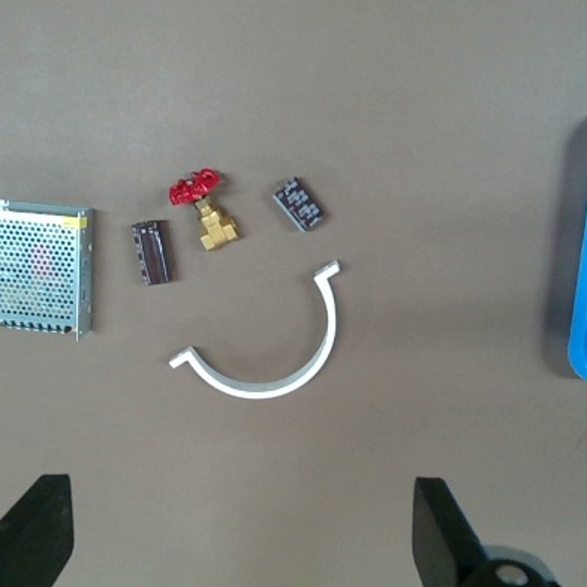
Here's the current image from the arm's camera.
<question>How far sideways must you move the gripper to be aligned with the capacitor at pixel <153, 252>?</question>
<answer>left by 11.4 cm</answer>
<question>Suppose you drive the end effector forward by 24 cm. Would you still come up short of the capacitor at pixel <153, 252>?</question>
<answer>yes</answer>
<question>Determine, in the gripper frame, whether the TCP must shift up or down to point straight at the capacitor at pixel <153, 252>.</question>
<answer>up</answer>
